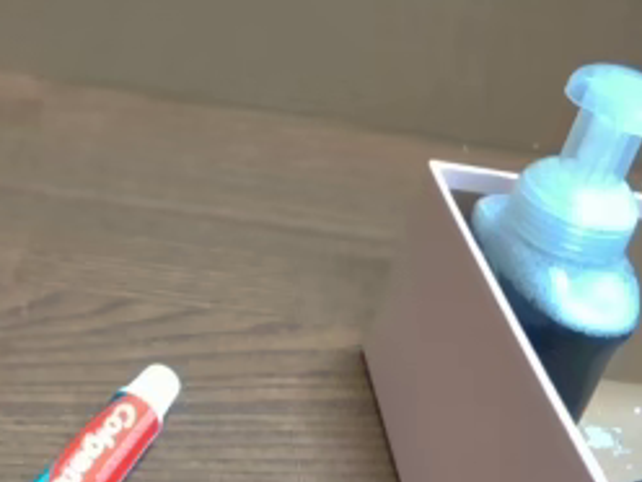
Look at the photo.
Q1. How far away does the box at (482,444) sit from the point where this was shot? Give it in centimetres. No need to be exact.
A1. 27 cm.

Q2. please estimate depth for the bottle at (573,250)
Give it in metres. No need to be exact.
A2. 0.29 m.

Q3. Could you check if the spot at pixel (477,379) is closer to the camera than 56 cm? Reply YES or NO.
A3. YES.

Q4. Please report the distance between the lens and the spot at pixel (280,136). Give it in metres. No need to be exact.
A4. 0.59 m.

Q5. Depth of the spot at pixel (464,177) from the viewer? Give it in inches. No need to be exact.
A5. 14 in.

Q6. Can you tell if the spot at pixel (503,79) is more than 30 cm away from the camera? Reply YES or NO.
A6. YES.

